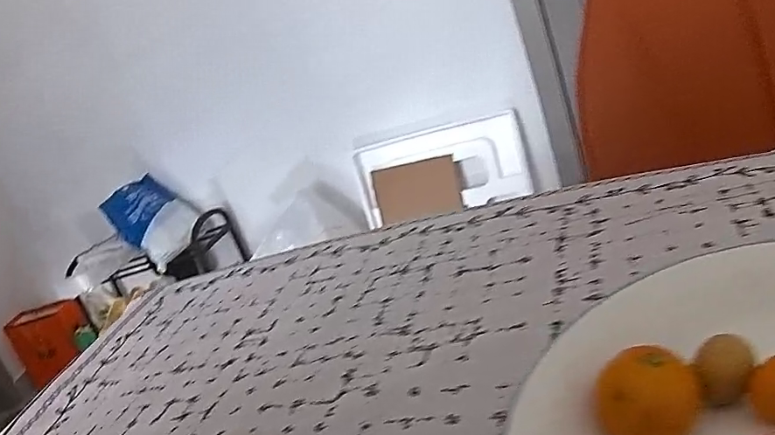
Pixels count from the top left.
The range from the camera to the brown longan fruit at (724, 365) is 9.1 inches.
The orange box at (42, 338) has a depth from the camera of 84.8 inches.
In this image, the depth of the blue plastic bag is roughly 71.3 inches.
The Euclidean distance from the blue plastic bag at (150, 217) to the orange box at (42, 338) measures 34.0 inches.
